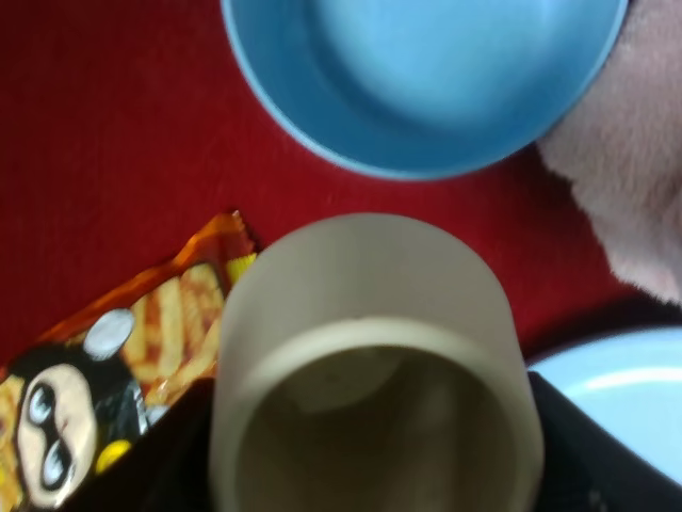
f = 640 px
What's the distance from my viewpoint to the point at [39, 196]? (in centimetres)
24.9
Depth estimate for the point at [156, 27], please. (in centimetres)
23.6
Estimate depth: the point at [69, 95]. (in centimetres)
24.3
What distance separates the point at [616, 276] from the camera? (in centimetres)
22.3
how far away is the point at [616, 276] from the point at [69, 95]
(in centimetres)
20.7
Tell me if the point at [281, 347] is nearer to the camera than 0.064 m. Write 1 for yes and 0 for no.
0
